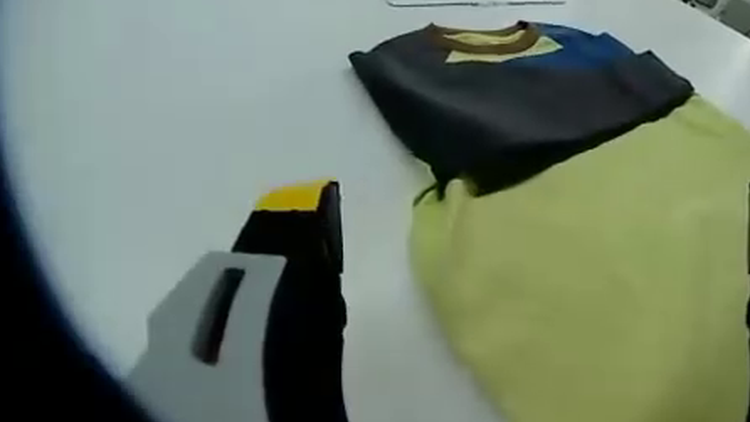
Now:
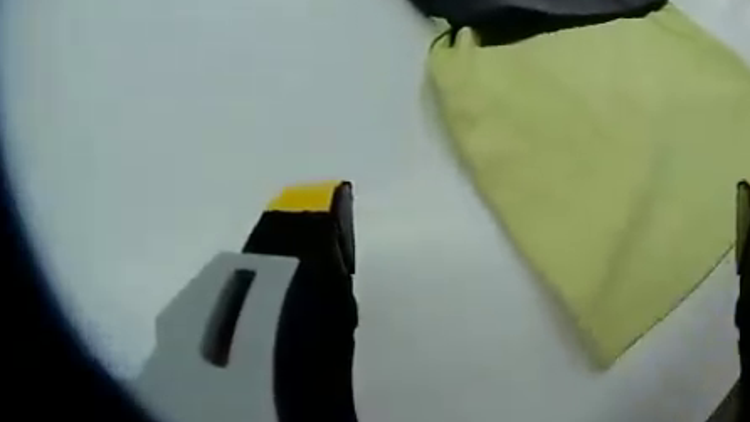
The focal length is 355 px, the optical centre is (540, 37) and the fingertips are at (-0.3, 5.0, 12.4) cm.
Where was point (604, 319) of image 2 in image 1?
out of view
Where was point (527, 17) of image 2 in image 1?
[532, 151]
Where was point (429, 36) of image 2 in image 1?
[413, 184]
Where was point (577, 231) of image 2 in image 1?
out of view
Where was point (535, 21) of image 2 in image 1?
[542, 153]
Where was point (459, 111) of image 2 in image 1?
[455, 305]
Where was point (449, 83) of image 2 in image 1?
[440, 265]
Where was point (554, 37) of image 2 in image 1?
[565, 167]
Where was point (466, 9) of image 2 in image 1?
[457, 153]
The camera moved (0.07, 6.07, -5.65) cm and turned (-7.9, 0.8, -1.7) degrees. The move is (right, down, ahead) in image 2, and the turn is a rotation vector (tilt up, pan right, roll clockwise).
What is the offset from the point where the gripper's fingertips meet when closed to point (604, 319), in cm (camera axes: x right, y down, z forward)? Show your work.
Same point in image 1: out of view, so can't triangulate
Depth by eye ≈ 12.2 cm
Right of the camera ≈ 2.9 cm
Down from the camera ≈ 12.9 cm
Offset = (right, down, depth) - fingertips = (2.9, 12.9, 12.2) - (-0.3, 5.0, 12.4) = (3.2, 7.9, -0.2) cm
Between the fingers? no
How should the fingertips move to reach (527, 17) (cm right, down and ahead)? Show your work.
Same point in image 1: (532, 151)
Lens distortion: small
Corrected for the turn = (532, 151) rotated by (7.9, -0.8, 1.7) degrees = (525, 99)
Shift in y = 99 - 17 = 82 px
Pixels from centre = 99 - 37 = 62 px
Depth = (focal length * move down - pixels from centre * move ahead) / shift = (355 * 6.07 - 62 * (-5.65)) / 82 = (2154.85 - (-350.3)) / 82 = 2505.15 / 82 = 30.6 cm
Right of the camera = (x - centre x) * depth / focal length = (527 - 540) * 30.6 / 355 = -1.1 cm
Down from the camera = (y - centre y) * depth / focal length = (17 - 37) * 30.6 / 355 = -1.7 cm
Offset = (right, down, depth) - fingertips = (-1.1, -1.7, 30.6) - (-0.3, 5.0, 12.4) = (-0.8, -6.7, 18.2) cm
Between the fingers? no
